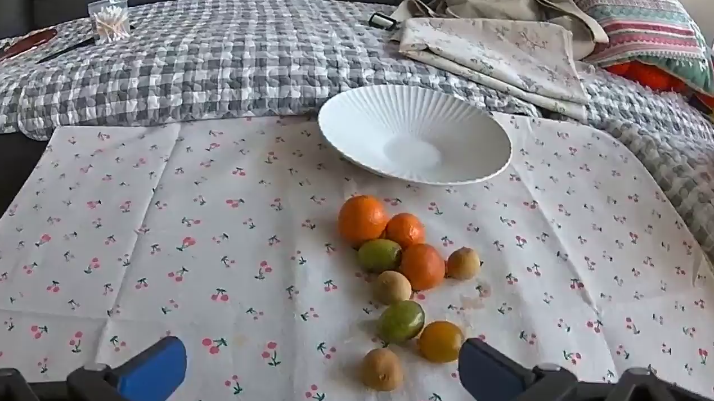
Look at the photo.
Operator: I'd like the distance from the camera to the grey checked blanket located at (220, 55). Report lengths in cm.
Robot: 51.5 cm or so.
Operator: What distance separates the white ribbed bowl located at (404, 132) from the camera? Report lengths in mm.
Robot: About 489 mm from the camera.
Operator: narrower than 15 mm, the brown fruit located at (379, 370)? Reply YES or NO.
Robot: NO
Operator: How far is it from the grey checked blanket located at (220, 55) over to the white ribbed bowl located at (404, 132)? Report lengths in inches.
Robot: Around 10.5 in.
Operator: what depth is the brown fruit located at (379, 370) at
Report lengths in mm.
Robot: About 255 mm from the camera.
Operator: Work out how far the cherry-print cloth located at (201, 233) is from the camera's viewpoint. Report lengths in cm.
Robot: The camera is 36.9 cm from the cherry-print cloth located at (201, 233).
